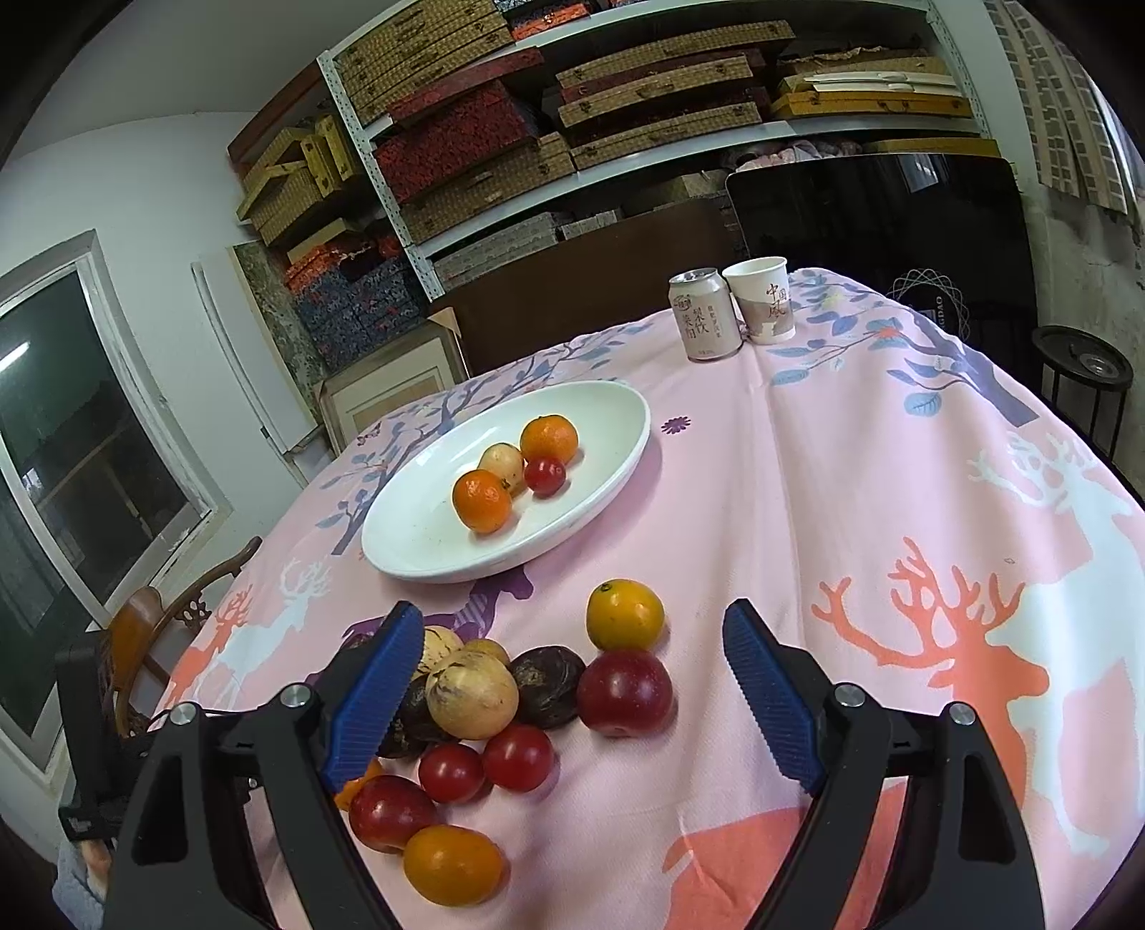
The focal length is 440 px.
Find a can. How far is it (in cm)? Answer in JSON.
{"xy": [698, 295], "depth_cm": 40.0}
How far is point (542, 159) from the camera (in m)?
0.946
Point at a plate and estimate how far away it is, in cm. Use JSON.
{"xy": [415, 537], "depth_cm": 35.5}
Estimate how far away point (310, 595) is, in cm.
36.6
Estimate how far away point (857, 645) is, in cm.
14.3
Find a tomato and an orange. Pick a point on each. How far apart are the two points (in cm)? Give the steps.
Tomato: pixel (519, 757), depth: about 15.4 cm
Orange: pixel (546, 437), depth: about 33.7 cm
Offset across the image: about 14.8 cm
Depth offset = 33.7 - 15.4 = 18.3 cm
Distance = sqrt(offset across the image^2 + depth offset^2) = sqrt(14.8^2 + 18.3^2) = 23.5 cm
